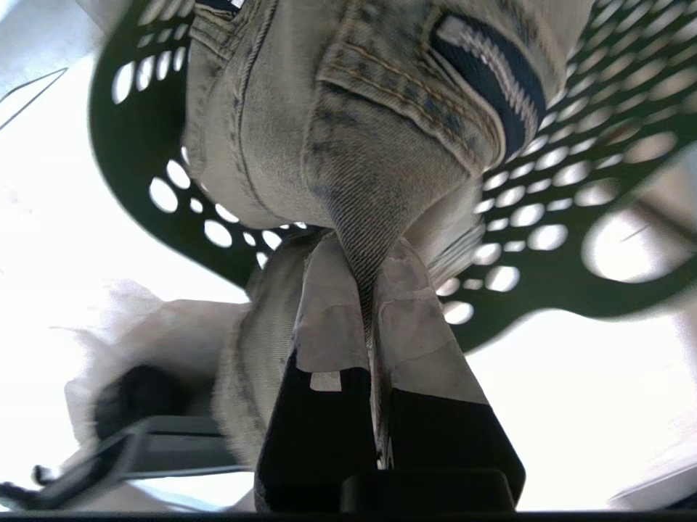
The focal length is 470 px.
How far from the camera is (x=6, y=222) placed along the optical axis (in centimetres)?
55.4

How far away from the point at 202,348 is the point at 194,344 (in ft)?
0.046

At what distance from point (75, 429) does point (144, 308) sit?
26.0cm

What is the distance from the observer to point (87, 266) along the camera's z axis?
0.593 m

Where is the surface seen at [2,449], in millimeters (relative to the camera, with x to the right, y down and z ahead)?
(-551, 301, 719)

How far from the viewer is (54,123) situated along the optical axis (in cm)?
51.0

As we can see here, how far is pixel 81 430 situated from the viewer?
2.342ft

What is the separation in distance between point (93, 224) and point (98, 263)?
5.5 cm

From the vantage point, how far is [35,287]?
1.965ft

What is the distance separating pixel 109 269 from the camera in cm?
59.9

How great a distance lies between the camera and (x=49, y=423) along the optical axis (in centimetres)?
70.4

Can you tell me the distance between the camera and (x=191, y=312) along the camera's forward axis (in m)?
0.641

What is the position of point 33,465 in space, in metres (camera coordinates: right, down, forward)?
(-0.513, 0.332, 0.737)

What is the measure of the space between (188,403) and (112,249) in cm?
24.4

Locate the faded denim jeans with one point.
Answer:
[363,130]
